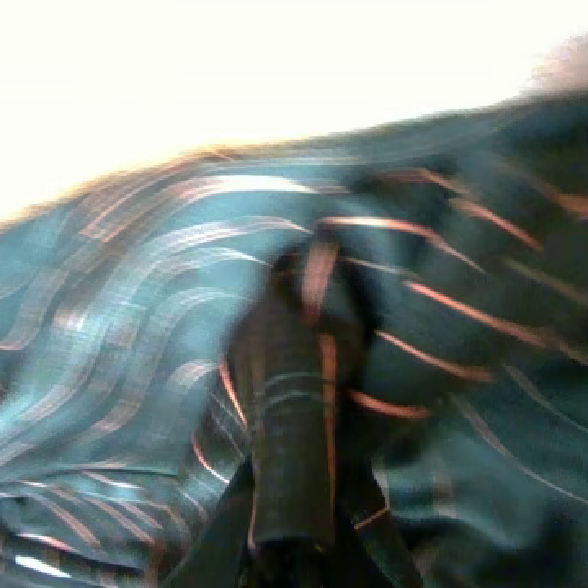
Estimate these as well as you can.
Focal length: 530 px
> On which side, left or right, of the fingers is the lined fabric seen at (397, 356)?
Right.
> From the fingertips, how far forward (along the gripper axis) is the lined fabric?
~0.024 m.
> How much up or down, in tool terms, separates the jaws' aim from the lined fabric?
0.012 m up.
